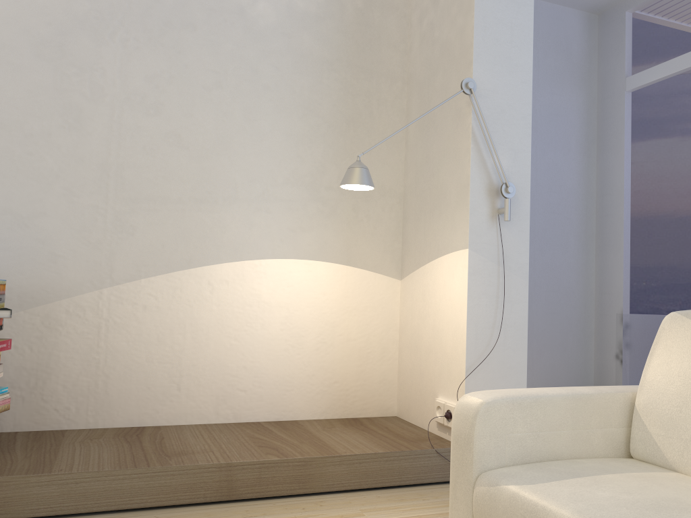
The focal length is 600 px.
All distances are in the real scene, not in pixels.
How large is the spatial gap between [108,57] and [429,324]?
2105 mm

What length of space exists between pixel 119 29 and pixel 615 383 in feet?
15.4

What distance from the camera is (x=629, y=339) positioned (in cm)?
520

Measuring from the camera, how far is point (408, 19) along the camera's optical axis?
3579 mm

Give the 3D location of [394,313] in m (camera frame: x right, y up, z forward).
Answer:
(0.28, -0.32, 3.46)

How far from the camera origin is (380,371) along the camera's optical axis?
3.41 meters

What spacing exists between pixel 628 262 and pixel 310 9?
3.57 meters

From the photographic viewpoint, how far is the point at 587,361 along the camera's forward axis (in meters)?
5.44

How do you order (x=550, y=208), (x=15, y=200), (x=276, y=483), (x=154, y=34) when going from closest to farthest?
(x=276, y=483) < (x=15, y=200) < (x=154, y=34) < (x=550, y=208)

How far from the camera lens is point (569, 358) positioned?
17.6 feet

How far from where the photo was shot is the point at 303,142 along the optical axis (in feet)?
10.9

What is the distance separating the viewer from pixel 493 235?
289cm

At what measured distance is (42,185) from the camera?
9.29 feet

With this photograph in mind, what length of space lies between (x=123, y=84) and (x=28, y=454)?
1760 mm

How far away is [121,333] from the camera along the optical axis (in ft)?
9.61

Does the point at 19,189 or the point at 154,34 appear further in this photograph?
the point at 154,34

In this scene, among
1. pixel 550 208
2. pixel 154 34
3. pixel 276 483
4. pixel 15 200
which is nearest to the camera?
pixel 276 483

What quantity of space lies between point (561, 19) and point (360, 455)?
4.63 meters

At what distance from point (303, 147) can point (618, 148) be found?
11.1 ft

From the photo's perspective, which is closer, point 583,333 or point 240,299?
point 240,299

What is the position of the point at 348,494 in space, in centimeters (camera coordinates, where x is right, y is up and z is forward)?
(1, -100, 254)

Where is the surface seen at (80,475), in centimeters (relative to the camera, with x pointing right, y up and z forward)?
(-97, -79, 220)

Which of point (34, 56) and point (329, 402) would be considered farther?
point (329, 402)
